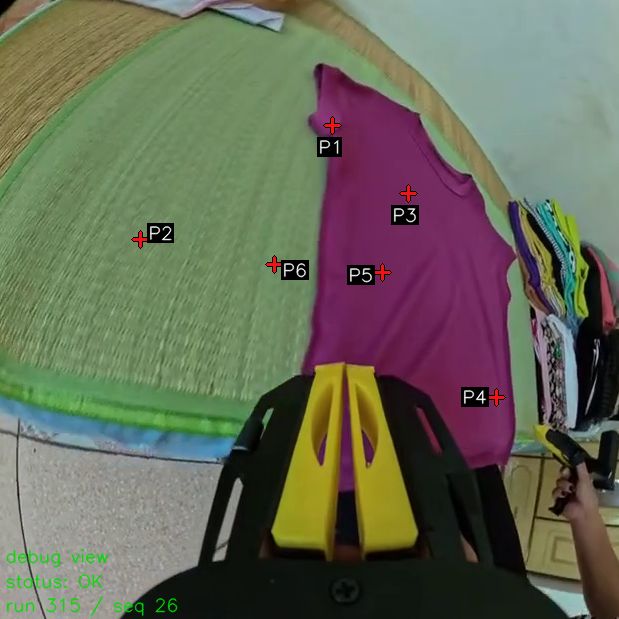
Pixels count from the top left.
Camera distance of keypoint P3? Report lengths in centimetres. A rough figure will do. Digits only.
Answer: 44
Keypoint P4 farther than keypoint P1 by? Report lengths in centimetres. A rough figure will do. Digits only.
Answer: 11
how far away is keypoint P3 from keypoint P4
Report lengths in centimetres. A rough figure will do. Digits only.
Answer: 42
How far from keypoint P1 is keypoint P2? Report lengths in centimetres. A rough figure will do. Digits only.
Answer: 29
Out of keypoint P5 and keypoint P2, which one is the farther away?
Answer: keypoint P5
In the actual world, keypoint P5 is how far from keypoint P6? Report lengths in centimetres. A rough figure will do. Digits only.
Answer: 15
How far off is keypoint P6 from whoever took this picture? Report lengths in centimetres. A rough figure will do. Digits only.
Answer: 27
